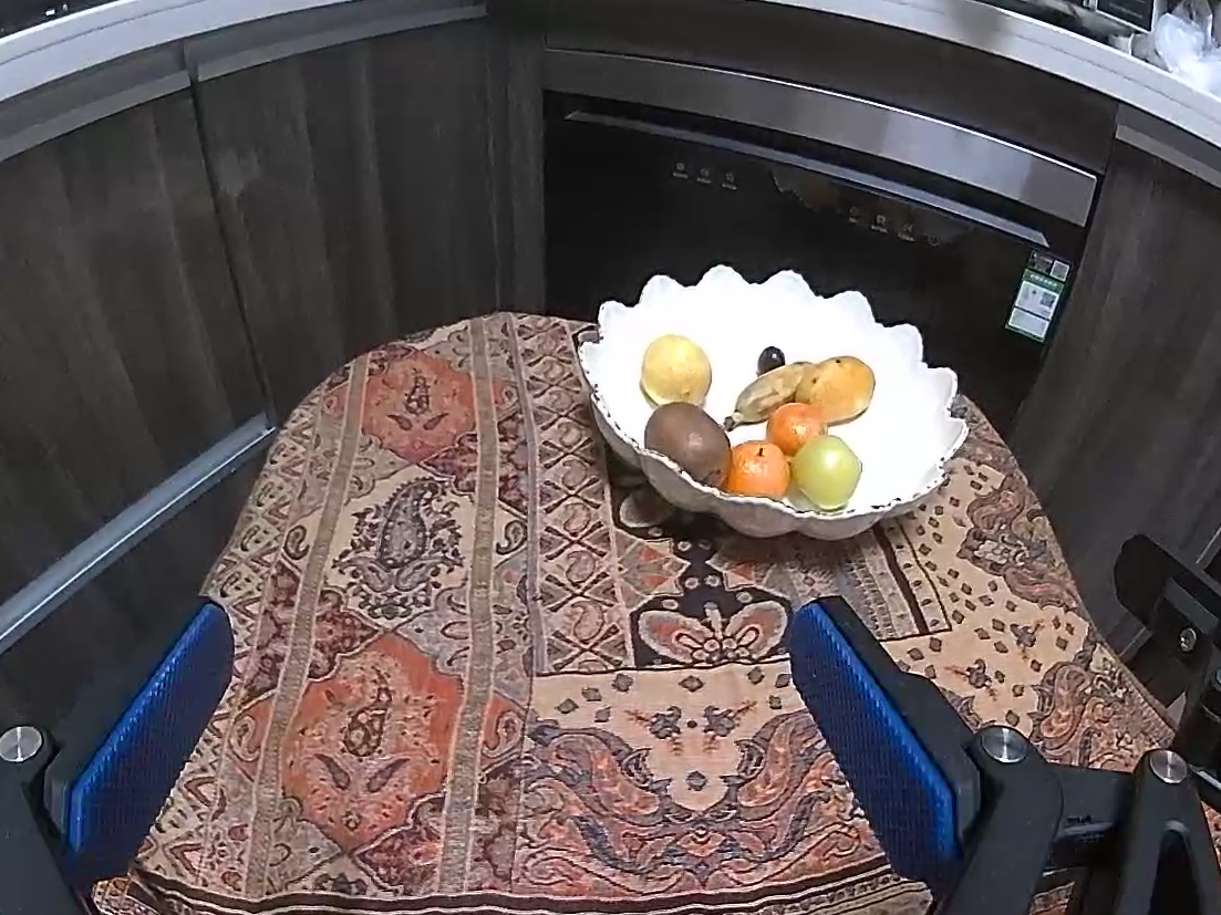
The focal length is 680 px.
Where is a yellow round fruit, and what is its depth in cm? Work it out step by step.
Position in the image: (675, 372)
Edge pixels: (641, 368), (711, 370)
Size in the image = √((711 − 641)² + (370 − 368)²) = 70 px
True size ≈ 5.2 cm
Distance from the camera = focal length × true size ÷ size in the image = 680 × 5.2 ÷ 70 = 50.5 cm
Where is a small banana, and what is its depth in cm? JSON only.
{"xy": [774, 387], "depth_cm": 49.6}
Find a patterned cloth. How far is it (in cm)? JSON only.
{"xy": [509, 811], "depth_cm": 28.7}
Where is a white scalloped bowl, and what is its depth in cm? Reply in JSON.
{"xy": [909, 437], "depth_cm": 45.1}
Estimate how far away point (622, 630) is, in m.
0.372
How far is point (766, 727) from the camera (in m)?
0.314
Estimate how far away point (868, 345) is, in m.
0.515
